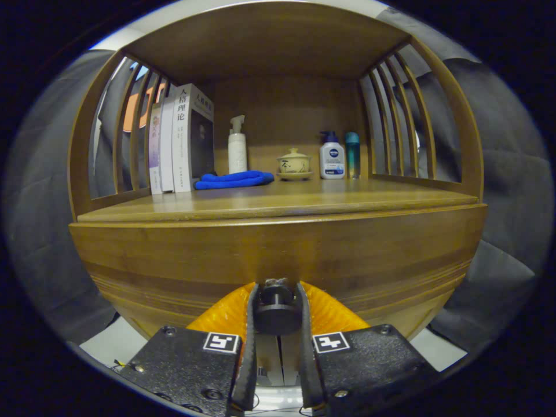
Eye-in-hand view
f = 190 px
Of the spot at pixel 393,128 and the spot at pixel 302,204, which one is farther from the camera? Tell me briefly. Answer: the spot at pixel 393,128
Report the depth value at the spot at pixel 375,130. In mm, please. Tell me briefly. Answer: Depth: 396 millimetres.
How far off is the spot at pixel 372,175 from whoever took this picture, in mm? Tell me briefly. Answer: 441 millimetres, roughly.
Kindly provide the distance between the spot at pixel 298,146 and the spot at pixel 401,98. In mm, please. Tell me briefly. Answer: About 290 millimetres, straight-line.
